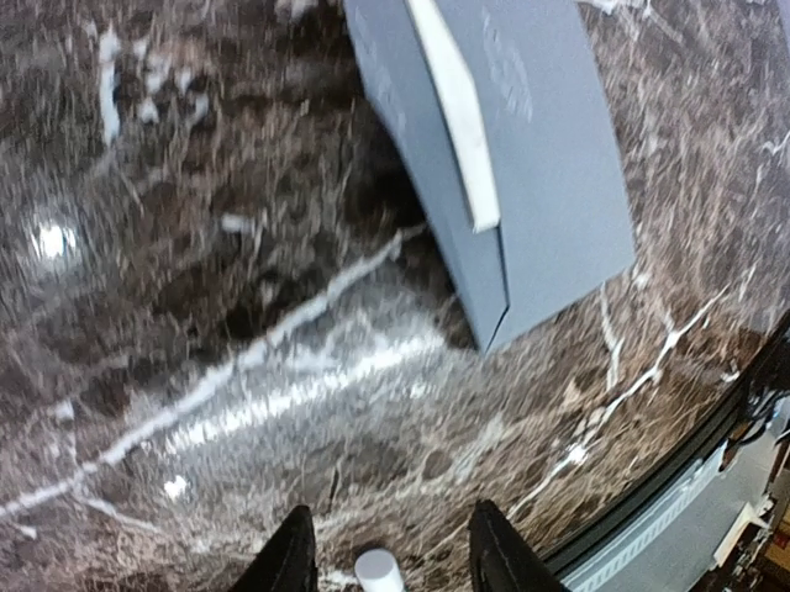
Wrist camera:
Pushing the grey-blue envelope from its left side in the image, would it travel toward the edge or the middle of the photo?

the edge

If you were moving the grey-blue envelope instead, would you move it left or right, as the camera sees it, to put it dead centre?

left

